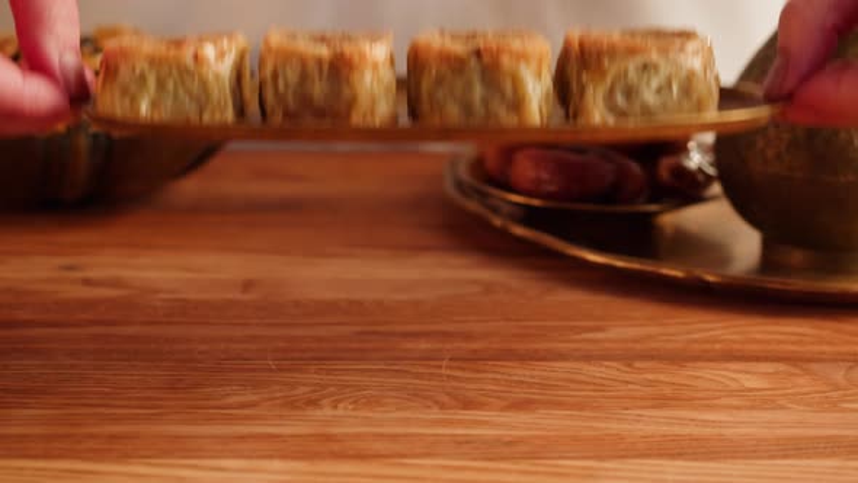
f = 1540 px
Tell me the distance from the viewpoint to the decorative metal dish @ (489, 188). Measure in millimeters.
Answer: 557 mm
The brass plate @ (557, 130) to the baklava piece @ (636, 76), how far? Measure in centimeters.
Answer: 4.5 cm
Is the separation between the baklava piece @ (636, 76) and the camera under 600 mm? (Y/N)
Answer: Y
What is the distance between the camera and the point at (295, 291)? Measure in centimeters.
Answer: 49.3 cm
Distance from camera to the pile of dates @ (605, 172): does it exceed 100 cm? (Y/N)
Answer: N
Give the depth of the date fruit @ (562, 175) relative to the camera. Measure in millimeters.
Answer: 541 mm
